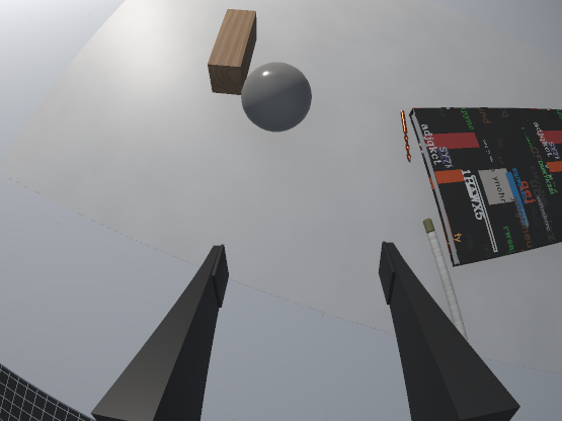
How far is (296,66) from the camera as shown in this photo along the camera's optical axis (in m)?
0.34

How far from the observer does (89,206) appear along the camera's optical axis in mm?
278

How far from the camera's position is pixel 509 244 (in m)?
0.27

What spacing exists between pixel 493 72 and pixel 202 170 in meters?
0.33

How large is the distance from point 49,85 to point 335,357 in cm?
37.6

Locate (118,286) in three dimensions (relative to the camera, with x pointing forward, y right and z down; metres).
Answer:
(0.257, -0.121, 0.058)

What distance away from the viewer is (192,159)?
296mm

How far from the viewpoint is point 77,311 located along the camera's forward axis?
248 mm

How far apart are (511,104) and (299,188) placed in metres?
0.26

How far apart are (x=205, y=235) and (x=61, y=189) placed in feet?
0.45

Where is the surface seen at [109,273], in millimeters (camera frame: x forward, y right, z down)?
(260, -130, 49)

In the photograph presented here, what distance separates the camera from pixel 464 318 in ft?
0.84

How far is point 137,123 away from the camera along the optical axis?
0.31m

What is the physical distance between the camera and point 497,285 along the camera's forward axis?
0.870ft

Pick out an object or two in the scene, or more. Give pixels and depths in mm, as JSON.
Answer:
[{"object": "book", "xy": [507, 179], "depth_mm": 288}, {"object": "pen", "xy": [445, 276], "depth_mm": 261}, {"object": "ball", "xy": [276, 96], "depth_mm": 261}, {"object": "block", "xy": [233, 52], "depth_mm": 292}]
